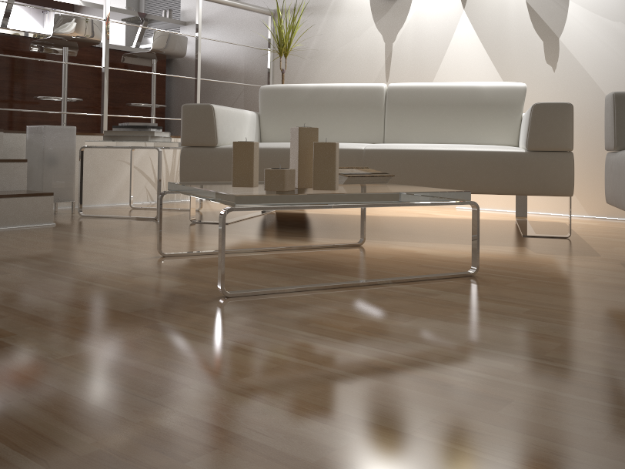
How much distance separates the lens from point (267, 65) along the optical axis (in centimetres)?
534

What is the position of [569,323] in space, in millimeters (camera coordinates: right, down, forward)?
(549, 188, 1476)

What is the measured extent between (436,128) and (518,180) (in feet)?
2.50

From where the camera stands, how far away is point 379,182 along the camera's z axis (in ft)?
7.50

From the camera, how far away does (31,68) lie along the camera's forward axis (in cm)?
508

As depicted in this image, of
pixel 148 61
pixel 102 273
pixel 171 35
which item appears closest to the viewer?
pixel 102 273

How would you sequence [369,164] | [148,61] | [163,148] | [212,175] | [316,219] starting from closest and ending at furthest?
[369,164]
[212,175]
[316,219]
[163,148]
[148,61]

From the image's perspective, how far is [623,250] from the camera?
8.43 ft

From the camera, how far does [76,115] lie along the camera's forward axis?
17.8 ft

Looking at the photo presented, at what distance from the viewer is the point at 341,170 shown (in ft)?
7.47

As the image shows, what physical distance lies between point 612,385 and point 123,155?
146 inches

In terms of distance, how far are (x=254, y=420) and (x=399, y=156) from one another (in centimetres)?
210

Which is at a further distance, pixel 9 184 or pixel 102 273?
pixel 9 184

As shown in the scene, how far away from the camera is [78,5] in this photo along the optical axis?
512 centimetres

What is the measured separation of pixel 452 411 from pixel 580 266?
4.62 ft

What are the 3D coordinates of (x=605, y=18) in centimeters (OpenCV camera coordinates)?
(167, -122, 367)

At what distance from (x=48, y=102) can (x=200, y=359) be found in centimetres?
460

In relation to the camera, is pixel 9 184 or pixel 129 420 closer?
pixel 129 420

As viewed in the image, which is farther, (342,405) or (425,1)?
(425,1)

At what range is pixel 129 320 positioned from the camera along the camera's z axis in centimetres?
147

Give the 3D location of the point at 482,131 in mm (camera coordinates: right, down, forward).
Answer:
(874, -526, 3403)

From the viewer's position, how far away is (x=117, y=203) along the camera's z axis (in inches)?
170

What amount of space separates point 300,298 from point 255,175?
49cm
